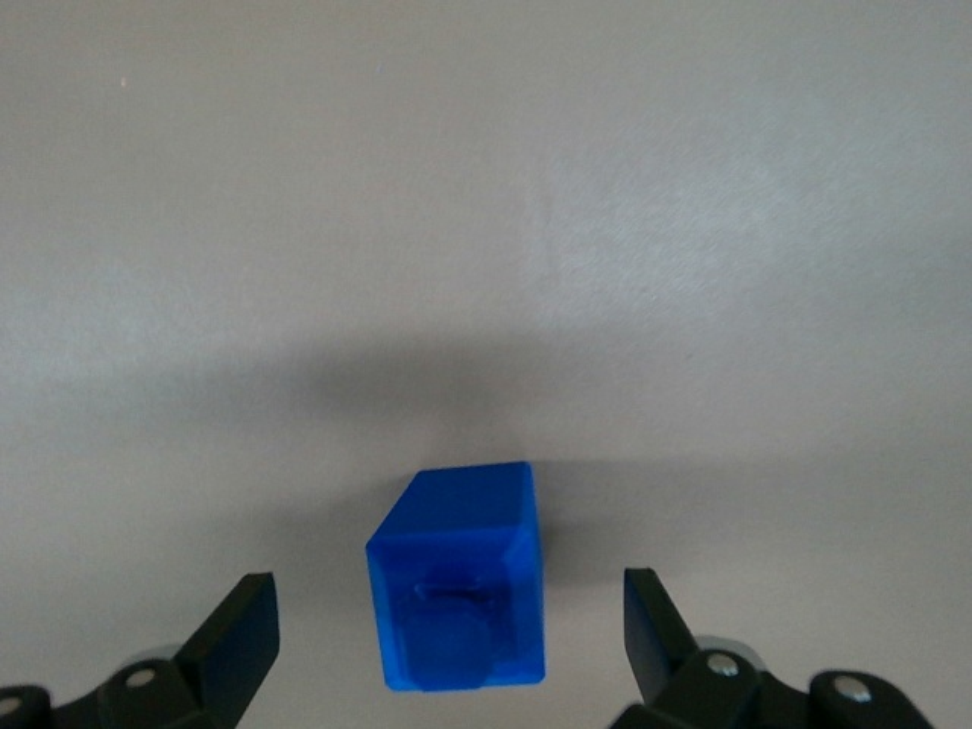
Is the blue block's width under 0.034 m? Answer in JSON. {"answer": false}
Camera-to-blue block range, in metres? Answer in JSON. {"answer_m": 0.161}
